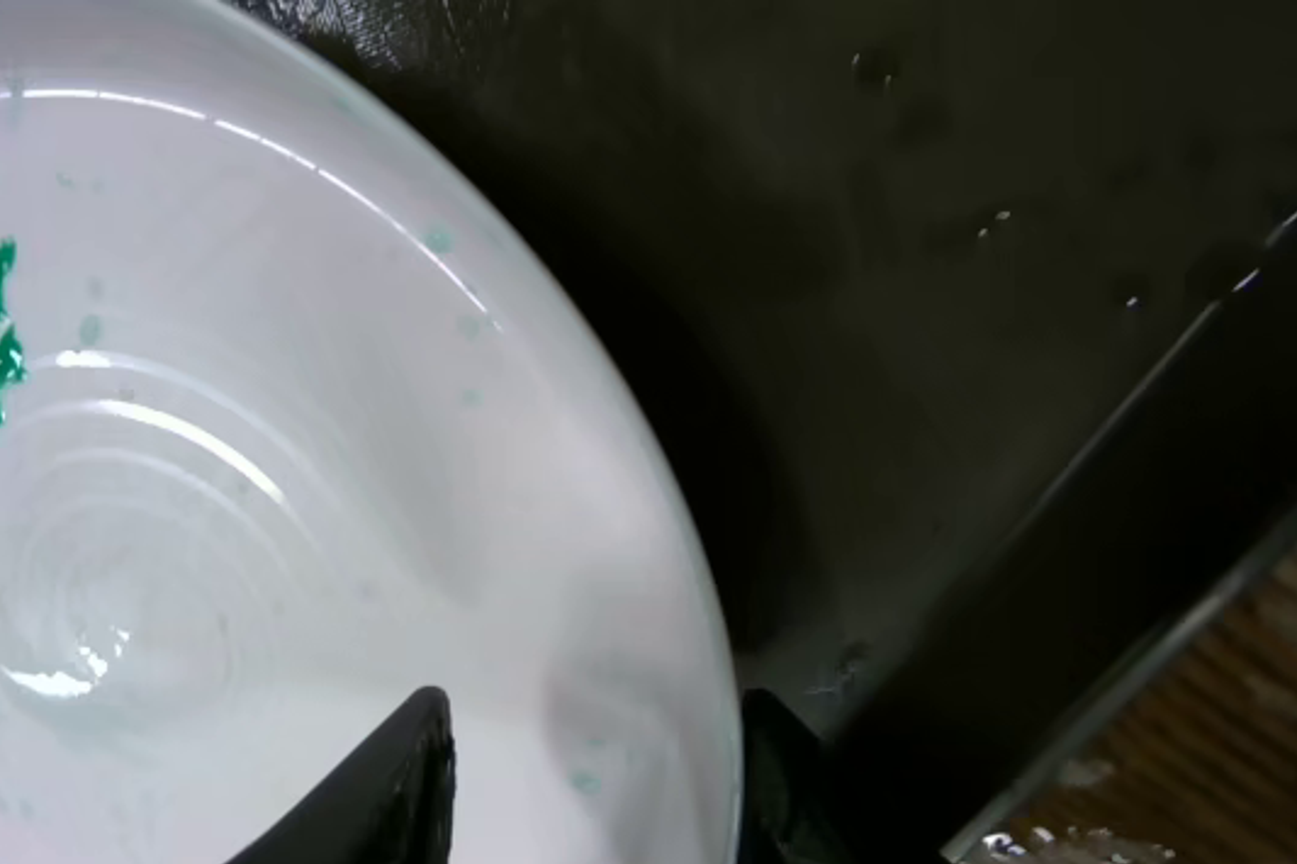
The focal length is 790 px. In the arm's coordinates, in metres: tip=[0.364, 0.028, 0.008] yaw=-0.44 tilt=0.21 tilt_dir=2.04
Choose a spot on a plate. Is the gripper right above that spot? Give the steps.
Plate: pixel (307, 487)
Spot straight below the gripper: (600, 695)
Gap right in the picture ~ -0.040 m
Gap up in the picture ~ 0.024 m
Picture right, in the arm's axes = (cos(yaw), sin(yaw)) = (cos(-0.44), sin(-0.44)) = (0.905, -0.426)
Picture up, in the arm's axes = (-sin(yaw), cos(yaw)) = (0.426, 0.905)
Move = gap right * picture right + gap up * picture up = -0.040 * (0.905, -0.426) + 0.024 * (0.426, 0.905) = (-0.026, 0.039) m
Target = tip + move = (0.364, 0.028) + (-0.026, 0.039) = (0.338, 0.067) m
Length of the move = sqrt((-0.026)**2 + 0.039**2) = 0.047 m
Lined up (within 0.02 m)? 0.047 >= 0.02, so no
